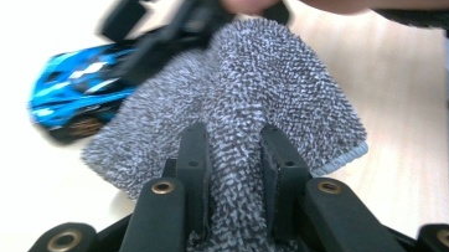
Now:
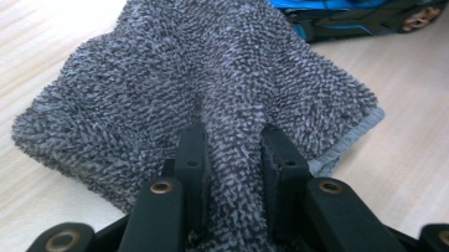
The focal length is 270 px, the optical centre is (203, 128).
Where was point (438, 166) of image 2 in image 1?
hidden
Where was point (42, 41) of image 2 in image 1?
out of view
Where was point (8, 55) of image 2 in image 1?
out of view
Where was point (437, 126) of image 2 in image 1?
hidden
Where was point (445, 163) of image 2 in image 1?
hidden
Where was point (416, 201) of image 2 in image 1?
hidden
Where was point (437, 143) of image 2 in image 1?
hidden
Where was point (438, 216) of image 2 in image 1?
hidden
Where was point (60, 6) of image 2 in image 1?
out of view
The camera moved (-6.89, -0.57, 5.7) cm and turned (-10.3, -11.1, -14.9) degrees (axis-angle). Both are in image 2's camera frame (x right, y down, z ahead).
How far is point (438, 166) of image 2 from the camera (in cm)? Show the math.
Match in image 1: hidden, so can't triangulate
Estimated depth ≈ 12.5 cm
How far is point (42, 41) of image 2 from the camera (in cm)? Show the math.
Match in image 1: out of view, so can't triangulate
Estimated depth ≈ 14.6 cm
